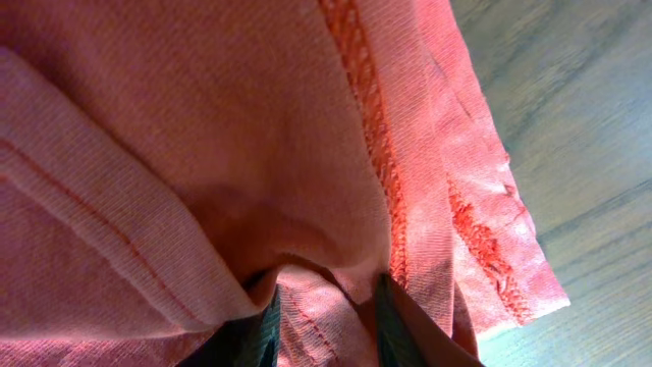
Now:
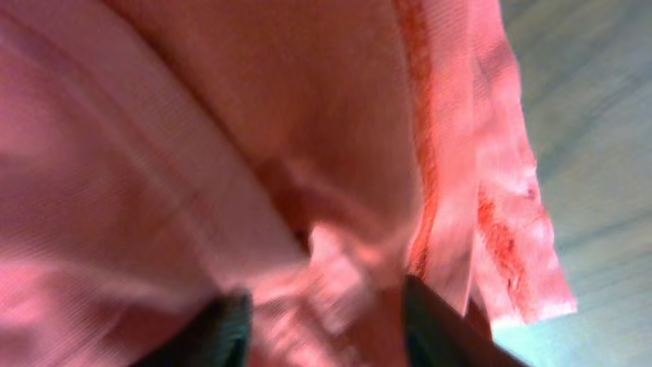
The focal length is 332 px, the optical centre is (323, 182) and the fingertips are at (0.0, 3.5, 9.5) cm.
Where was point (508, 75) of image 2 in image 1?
[463, 65]
